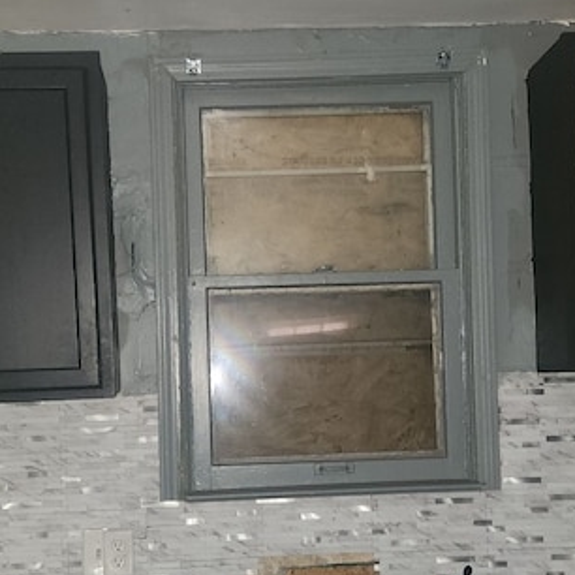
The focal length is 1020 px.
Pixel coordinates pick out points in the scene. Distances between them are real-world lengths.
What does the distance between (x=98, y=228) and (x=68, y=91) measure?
1.03 ft

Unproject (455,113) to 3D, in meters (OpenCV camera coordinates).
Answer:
(0.45, -0.46, 2.80)

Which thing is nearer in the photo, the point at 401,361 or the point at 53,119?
the point at 53,119

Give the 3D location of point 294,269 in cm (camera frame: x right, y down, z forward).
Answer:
(2, -5, 275)

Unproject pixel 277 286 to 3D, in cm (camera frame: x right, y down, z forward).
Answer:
(-3, 0, 270)

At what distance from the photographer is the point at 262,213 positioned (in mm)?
2768

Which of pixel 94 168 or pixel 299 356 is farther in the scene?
pixel 299 356

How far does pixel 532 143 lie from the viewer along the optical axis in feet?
8.89

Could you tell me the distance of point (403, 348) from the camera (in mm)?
2785

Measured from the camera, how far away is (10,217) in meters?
2.31

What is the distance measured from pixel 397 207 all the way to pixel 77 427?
104 cm

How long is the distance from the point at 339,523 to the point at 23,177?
1192 mm

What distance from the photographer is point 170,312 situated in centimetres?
267

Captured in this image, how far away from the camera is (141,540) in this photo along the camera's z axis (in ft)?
8.58

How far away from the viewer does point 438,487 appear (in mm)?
2665

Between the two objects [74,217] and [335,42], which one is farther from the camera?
[335,42]

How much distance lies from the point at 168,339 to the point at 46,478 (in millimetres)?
483

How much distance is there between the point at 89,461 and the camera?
263 centimetres

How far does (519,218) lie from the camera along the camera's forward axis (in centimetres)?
277

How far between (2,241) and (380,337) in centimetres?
105

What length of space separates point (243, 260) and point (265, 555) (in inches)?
31.0
